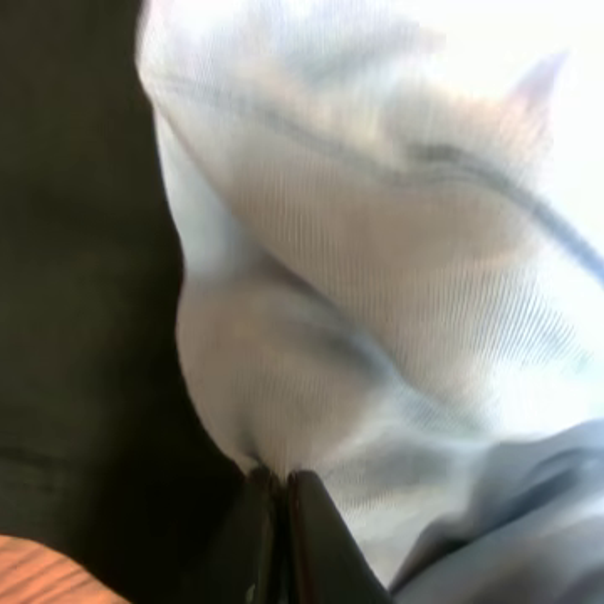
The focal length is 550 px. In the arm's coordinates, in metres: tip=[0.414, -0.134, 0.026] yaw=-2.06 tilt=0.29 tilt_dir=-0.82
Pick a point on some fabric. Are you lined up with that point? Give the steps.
Fabric: pixel (432, 358)
Going straight down, the gripper lands at: (272, 458)
Offset right in the image: about 0.032 m
Offset up in the image: about 0.021 m
Image right, in the arm's axes = (cos(yaw), sin(yaw)) = (cos(-2.06), sin(-2.06)) = (-0.470, -0.883)
Image up, in the arm's axes = (-sin(yaw), cos(yaw)) = (0.883, -0.470)
Move = offset right * image right + offset up * image up = 0.032 * (-0.470, -0.883) + 0.021 * (0.883, -0.470) = (0.004, -0.038) m
Goal = tip + move = (0.414, -0.134) + (0.004, -0.038) = (0.418, -0.172) m
Length of the move = sqrt(0.004^2 + (-0.038)^2) = 0.038 m
Lined up (within 0.02 m)? 0.038 >= 0.02, so no
